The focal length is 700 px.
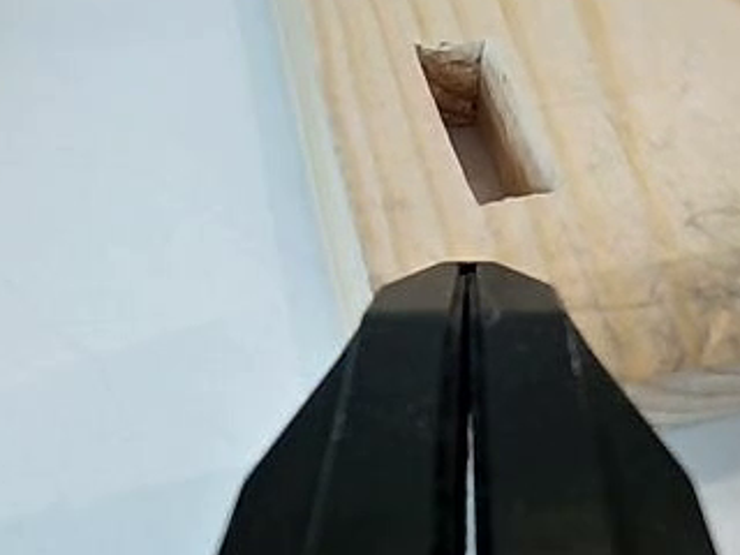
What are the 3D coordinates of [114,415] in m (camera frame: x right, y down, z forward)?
(-0.037, 0.020, 0.111)

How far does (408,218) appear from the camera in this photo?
0.10 m

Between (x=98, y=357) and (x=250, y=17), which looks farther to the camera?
(x=250, y=17)

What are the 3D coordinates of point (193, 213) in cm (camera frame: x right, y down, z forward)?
(-3.2, -1.2, 13.1)

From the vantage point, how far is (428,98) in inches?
4.55

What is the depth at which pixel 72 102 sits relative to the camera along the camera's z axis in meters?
0.14

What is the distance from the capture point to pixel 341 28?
124 mm

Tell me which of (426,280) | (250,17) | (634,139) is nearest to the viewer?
(426,280)

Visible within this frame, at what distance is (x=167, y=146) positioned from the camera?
13.9 centimetres

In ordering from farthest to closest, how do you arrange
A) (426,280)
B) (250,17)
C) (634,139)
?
1. (250,17)
2. (634,139)
3. (426,280)

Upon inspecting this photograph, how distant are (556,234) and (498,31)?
0.153 ft

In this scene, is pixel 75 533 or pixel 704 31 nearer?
pixel 75 533

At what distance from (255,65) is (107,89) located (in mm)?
29

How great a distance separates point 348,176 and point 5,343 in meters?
0.06

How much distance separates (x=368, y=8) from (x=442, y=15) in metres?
0.01

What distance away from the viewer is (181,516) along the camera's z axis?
0.336 ft

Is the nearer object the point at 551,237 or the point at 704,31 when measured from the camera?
the point at 551,237

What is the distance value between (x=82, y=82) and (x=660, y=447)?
5.18 inches

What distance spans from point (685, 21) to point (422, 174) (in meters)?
0.07

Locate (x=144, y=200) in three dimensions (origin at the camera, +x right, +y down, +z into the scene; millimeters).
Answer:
(-40, -14, 132)

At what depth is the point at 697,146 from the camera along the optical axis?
11.1cm

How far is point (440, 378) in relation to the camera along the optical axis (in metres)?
0.07

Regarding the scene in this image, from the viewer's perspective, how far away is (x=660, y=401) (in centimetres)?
9.7
